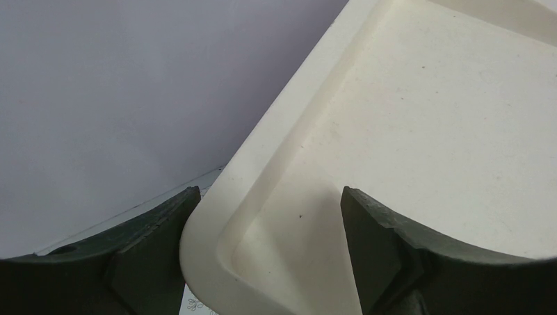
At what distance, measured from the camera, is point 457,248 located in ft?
0.241

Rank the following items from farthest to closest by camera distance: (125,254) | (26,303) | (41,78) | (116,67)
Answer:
1. (116,67)
2. (41,78)
3. (125,254)
4. (26,303)

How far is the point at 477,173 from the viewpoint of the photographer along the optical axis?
167 mm

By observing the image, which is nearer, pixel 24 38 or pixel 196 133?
pixel 24 38

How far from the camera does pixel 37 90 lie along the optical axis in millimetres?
205

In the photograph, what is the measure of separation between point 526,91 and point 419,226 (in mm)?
166

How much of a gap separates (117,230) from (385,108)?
0.513 ft

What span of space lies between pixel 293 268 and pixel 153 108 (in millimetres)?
206

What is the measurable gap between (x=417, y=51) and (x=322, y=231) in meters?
0.143

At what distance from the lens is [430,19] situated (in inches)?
8.57

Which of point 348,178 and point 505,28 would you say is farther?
point 505,28

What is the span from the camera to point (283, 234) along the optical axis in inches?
5.85

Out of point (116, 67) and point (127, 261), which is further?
point (116, 67)

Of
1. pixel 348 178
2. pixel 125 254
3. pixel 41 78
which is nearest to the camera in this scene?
pixel 125 254

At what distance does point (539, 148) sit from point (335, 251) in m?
0.140

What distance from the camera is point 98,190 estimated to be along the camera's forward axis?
1.100 ft

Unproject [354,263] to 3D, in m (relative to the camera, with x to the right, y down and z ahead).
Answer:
(0.033, 0.046, 0.128)

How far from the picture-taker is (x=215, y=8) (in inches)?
8.72

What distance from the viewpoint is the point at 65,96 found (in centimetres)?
21.9

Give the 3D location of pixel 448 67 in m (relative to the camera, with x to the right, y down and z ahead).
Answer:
(0.114, -0.061, 0.198)

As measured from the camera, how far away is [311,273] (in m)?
0.141

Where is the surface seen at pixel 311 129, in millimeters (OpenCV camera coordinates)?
(19, -16, 173)

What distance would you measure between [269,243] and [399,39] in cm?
16.5
